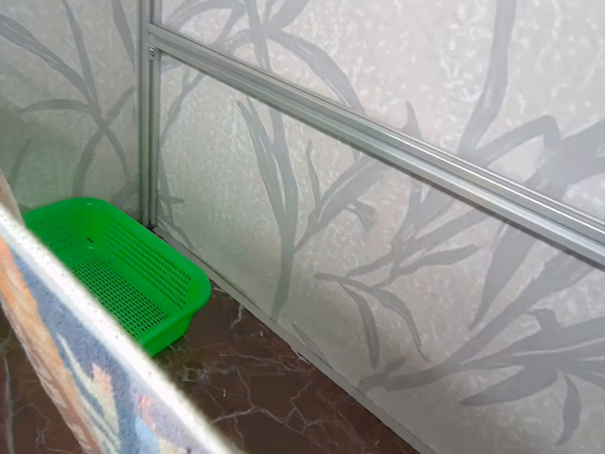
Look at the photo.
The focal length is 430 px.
depth of the point at (x=505, y=282)
(Unit: mm) -> 559
Can you tell how much farther the camera is from the point at (x=293, y=253) than from the point at (x=415, y=149)? (Unit: mm) -> 222
For this image, determine the depth of the point at (x=567, y=251). (Unit: mm) -> 510
What's the distance to the point at (x=489, y=177) from the camera position? (Unit: mm) -> 519
Depth of the point at (x=546, y=284) from the viewer? (Unit: mm) -> 532
The point at (x=265, y=75) is how far from the camera? (Unit: mm) -> 658
What's the spatial distance between the point at (x=505, y=282) and the point at (x=546, y=284)? (Unit: mm) -> 42
how far apart the point at (x=293, y=253) and the point at (x=489, y=177)
(Unit: mm) -> 346
